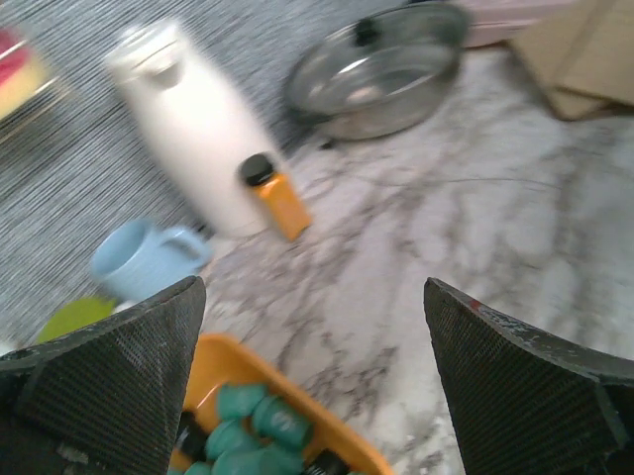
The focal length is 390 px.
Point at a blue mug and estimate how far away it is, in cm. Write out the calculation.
Position in the image: (140, 259)
Edges: (96, 280), (193, 232)
Apparent size = sqrt((193 - 96)**2 + (280 - 232)**2) = 108 px
Actual size ~ 11.7 cm
Distance = focal length * actual size / apparent size = 390 * 11.7 / 108 = 42.2 cm
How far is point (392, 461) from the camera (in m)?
0.280
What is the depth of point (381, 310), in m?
0.368
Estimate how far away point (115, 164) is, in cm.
50.7
